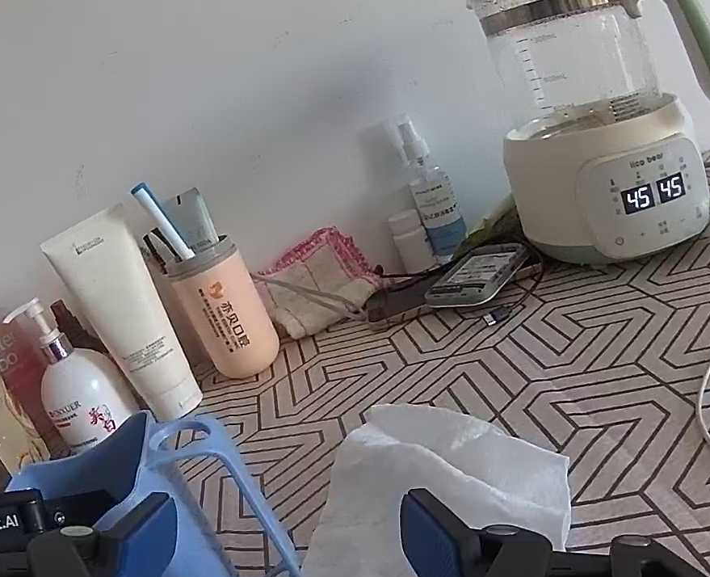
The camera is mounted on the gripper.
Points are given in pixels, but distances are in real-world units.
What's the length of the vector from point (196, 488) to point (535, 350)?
23.5 cm.
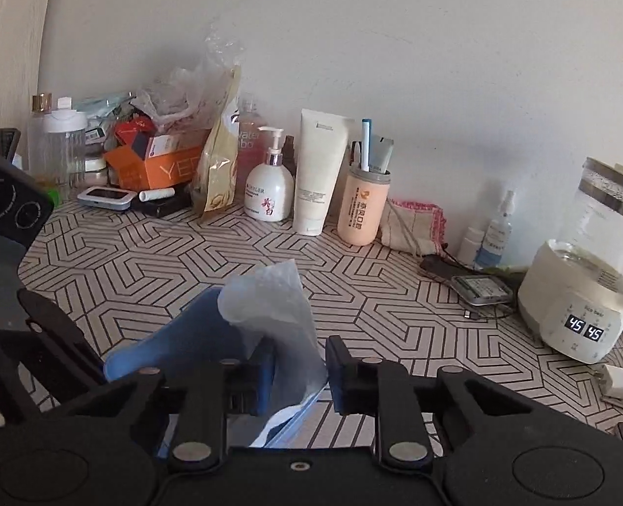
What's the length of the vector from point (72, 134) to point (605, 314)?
78.6 cm.
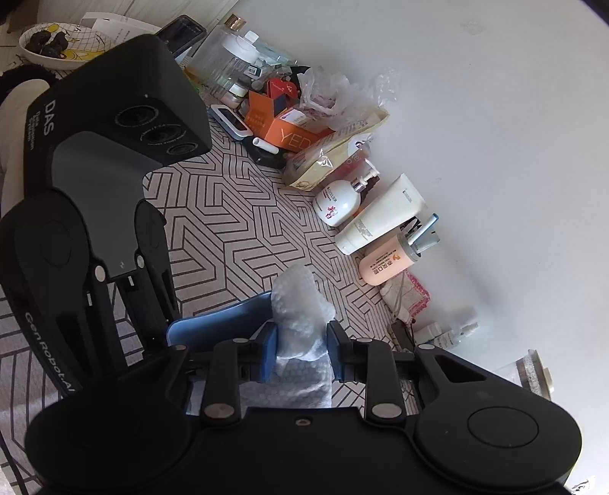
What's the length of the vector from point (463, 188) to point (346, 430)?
58.6 cm.
